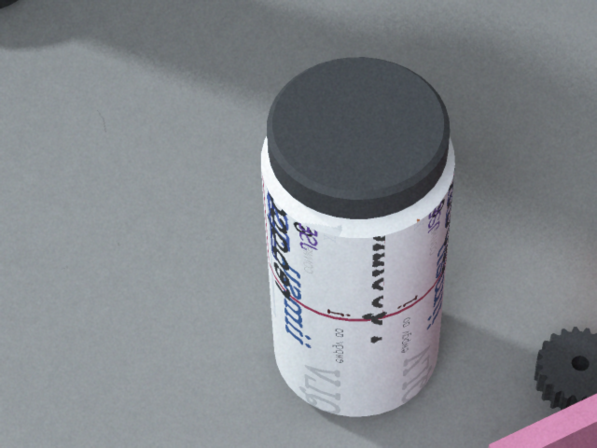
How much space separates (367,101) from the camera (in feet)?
1.782

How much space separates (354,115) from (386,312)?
3.07 inches

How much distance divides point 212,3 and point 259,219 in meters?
0.132

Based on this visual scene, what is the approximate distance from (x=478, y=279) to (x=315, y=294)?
0.130m

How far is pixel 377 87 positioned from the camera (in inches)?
21.52

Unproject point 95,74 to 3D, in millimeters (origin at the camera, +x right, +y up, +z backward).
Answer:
(-95, 70, -751)

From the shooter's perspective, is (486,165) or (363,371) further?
(486,165)

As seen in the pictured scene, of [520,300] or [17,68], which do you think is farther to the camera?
[17,68]

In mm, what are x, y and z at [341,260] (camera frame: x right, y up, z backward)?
(15, -13, -547)

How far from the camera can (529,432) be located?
1.644 ft

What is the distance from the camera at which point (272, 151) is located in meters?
0.534

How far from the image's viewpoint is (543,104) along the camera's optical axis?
73.4 centimetres

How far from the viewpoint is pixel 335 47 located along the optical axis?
75.7cm

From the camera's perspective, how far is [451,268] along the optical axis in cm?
68.2

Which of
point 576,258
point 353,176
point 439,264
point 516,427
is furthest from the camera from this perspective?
point 576,258

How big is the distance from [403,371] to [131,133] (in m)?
0.190

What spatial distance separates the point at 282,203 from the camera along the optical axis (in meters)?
0.542

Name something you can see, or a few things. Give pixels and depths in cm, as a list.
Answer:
- gear (567, 368): 63.7 cm
